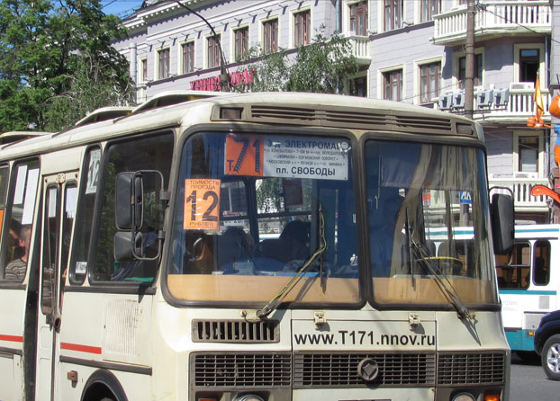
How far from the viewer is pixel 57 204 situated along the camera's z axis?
8578 mm

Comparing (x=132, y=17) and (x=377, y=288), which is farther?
(x=132, y=17)

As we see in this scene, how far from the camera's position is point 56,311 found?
8.30m

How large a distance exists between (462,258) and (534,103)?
117 feet

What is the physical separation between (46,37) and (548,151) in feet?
77.6

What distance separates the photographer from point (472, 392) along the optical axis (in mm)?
7246

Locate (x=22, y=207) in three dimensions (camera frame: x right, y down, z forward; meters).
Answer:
(-2.06, 0.05, 9.25)

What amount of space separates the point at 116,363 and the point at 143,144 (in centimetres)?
140

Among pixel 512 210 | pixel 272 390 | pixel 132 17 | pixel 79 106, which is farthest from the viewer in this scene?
pixel 132 17

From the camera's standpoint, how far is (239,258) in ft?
22.3

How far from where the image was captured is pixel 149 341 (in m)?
6.77

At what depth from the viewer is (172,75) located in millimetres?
56916

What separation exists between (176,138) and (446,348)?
208cm

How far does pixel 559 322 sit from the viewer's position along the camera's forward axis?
69.8 feet

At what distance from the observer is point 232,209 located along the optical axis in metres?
6.83

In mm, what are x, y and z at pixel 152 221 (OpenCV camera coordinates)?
(-763, 126, 6958)

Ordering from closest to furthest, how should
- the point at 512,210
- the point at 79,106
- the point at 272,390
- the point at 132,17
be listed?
the point at 272,390 → the point at 512,210 → the point at 79,106 → the point at 132,17

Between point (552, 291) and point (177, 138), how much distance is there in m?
18.8

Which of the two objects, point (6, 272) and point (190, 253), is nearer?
point (190, 253)

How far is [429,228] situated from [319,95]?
109 cm

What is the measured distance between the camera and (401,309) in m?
7.06

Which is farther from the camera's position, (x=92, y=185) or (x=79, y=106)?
(x=79, y=106)

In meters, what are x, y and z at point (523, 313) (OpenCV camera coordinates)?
(5.10, 2.37, 24.70)
